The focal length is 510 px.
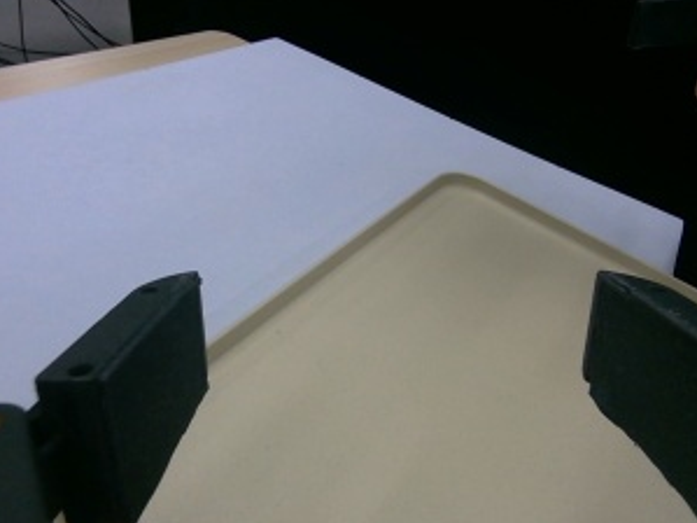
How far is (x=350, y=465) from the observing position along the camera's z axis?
232 millimetres

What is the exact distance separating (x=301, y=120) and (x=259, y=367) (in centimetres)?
30.3

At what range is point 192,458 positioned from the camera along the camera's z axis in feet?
0.72

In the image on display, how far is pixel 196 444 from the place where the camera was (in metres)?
0.23

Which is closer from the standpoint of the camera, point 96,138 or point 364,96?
point 96,138

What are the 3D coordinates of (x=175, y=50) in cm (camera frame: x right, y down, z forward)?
(-20.1, -24.7, 59.4)

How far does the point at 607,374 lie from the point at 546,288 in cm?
28.7

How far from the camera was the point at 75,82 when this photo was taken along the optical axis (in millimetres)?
486

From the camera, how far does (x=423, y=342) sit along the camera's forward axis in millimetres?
300

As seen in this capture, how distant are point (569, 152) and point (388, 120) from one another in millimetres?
450

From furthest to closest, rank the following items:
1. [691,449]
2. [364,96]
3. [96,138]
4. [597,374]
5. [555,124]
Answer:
[555,124], [364,96], [96,138], [597,374], [691,449]

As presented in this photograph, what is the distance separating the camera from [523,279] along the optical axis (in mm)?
364

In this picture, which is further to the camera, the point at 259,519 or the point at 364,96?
the point at 364,96

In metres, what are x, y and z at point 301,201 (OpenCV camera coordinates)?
(-0.036, -0.046, 0.394)

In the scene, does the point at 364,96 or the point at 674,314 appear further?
the point at 364,96

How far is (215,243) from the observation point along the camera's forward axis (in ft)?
1.10

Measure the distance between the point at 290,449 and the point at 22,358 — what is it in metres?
0.14

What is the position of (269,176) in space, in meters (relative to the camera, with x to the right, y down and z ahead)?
(-0.064, -0.069, 0.410)

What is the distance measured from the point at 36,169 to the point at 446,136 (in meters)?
0.38

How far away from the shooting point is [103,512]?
0.07 meters

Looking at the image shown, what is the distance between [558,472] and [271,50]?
558 millimetres

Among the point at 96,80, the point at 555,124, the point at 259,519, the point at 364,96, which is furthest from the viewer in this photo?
the point at 555,124

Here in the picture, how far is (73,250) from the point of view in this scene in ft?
1.00
